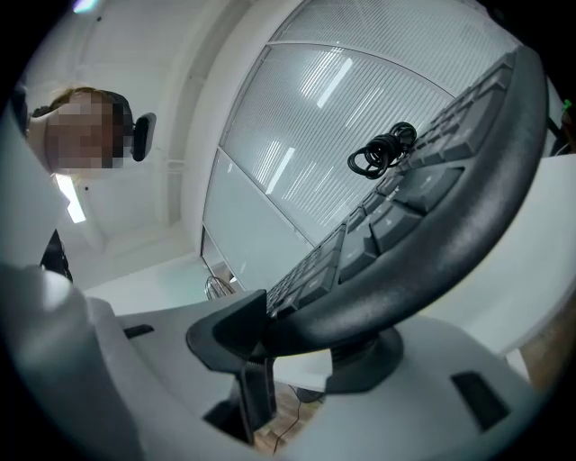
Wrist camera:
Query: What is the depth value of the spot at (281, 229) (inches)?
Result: 37 in.
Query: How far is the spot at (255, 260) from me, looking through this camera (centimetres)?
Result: 121 cm.
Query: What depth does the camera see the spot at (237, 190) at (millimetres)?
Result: 1166 mm.
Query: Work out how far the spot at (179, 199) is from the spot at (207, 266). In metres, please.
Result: 1.50 m.
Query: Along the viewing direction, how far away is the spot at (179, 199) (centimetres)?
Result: 233 cm.
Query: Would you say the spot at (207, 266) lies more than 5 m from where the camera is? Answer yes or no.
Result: No.
